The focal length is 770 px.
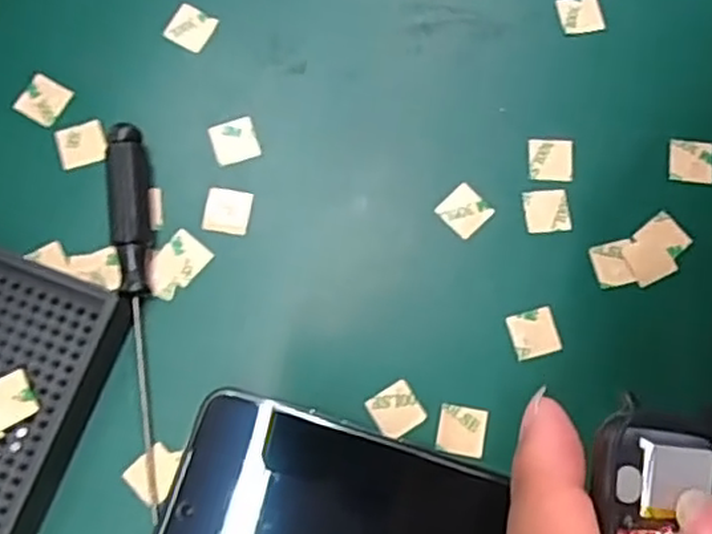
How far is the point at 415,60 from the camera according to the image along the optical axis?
0.942ft

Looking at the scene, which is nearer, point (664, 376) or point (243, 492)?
point (243, 492)

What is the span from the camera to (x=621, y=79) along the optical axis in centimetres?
28.9

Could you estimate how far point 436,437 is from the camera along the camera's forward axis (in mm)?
254

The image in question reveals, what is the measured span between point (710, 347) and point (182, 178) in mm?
191

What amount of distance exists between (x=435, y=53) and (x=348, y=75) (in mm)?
33

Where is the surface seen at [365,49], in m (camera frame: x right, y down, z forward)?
(0.004, -0.081, 0.288)

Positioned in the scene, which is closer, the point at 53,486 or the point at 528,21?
the point at 53,486

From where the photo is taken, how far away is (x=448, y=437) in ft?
0.833

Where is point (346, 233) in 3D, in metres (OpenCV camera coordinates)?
(-0.003, -0.012, 0.270)

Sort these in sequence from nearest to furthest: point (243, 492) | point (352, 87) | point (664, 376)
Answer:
point (243, 492) → point (664, 376) → point (352, 87)

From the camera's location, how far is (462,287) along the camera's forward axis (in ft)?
0.877

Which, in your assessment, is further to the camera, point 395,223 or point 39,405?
point 395,223

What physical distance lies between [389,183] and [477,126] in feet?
0.128

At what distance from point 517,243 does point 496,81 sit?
62mm

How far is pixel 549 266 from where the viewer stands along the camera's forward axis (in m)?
0.269

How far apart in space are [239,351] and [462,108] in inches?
4.69

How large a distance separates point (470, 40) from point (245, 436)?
16.6 centimetres

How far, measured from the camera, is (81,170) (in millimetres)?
272

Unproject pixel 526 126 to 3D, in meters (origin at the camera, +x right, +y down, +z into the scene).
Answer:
(0.062, -0.051, 0.283)

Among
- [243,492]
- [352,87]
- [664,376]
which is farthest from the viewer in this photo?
[352,87]

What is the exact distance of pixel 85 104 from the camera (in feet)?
0.913

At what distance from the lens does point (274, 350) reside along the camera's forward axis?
0.260 m
